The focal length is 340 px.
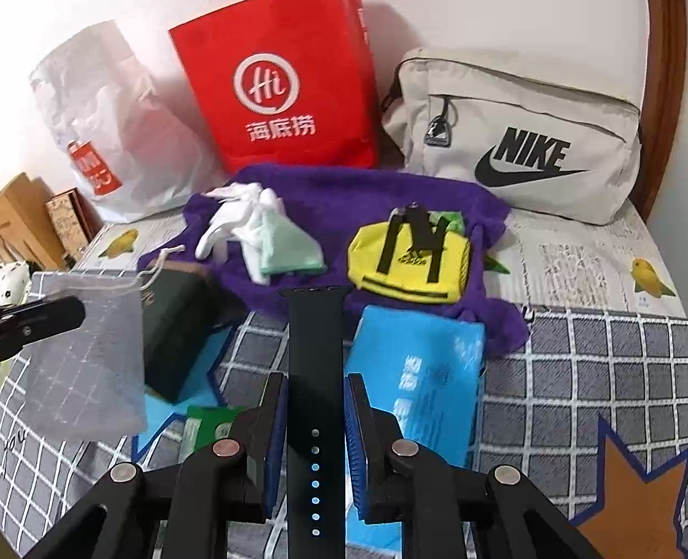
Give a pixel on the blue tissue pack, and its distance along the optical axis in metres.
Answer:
(423, 380), 0.192 metres

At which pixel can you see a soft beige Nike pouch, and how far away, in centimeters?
(522,139), 32.0 centimeters

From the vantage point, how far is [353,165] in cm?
43.3

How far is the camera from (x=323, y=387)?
4.66 inches

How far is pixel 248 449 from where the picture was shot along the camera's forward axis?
0.076 meters

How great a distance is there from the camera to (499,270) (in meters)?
0.317

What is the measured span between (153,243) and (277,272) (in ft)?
0.849

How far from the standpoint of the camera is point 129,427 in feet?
0.519

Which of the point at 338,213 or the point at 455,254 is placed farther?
the point at 338,213

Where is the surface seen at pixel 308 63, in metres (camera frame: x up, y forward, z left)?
(0.253, 0.334, 0.035)

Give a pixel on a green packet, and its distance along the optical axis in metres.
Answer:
(204, 424), 0.246 metres

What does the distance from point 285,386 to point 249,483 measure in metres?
0.047

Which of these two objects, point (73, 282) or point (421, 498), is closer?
point (421, 498)

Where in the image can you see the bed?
(637, 363)

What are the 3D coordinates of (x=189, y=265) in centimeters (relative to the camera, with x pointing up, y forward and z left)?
(1.4, 29.2, 14.4)

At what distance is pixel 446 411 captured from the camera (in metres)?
0.178

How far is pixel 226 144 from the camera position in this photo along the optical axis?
1.458ft

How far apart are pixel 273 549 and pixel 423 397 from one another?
0.149 m

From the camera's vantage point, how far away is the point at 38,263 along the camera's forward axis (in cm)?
81.5

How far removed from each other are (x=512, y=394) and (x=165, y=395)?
28.9 cm

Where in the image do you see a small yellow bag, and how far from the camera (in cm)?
(412, 259), 30.5 cm

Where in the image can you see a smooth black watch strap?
[315,363]

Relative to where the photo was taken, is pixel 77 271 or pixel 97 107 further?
pixel 77 271
